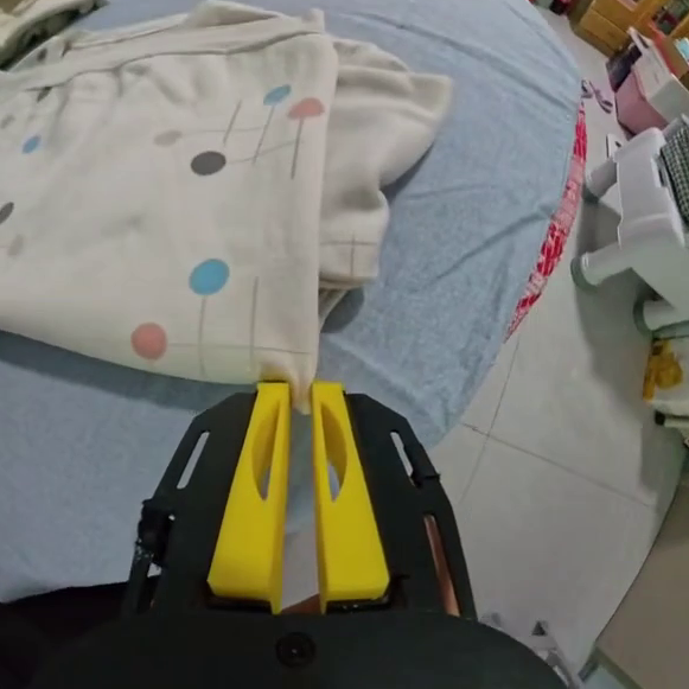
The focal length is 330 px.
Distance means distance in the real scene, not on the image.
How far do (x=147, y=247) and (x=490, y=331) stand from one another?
21.3 cm

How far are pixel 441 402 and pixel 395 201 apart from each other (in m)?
0.131

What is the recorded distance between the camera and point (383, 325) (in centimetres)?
19.6

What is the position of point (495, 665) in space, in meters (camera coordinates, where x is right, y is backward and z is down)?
(0.028, -0.035, 0.052)

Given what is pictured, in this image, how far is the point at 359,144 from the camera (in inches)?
7.23

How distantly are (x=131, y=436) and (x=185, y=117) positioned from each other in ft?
0.723

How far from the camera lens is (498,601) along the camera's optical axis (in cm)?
100.3

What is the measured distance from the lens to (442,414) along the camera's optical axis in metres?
0.192

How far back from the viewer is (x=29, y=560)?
0.474 feet

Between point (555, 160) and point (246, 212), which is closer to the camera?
point (246, 212)

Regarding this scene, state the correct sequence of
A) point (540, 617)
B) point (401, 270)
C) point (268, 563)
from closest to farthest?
1. point (268, 563)
2. point (401, 270)
3. point (540, 617)

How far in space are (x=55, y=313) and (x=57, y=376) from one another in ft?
0.147

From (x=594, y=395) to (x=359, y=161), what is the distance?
4.839ft

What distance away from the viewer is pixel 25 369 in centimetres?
16.3

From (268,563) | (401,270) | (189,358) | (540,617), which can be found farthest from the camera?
(540,617)

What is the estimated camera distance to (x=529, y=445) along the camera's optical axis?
1086mm

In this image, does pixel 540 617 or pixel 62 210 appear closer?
pixel 62 210

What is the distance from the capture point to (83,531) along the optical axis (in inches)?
5.99

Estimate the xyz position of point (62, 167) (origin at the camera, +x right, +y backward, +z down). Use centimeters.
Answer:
(-19.6, -16.8, -14.0)

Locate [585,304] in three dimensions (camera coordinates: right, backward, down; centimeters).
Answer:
(102.8, -122.7, -20.8)

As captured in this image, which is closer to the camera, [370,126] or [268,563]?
[268,563]

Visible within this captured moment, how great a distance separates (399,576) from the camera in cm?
5.7

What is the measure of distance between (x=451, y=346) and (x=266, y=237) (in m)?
0.123
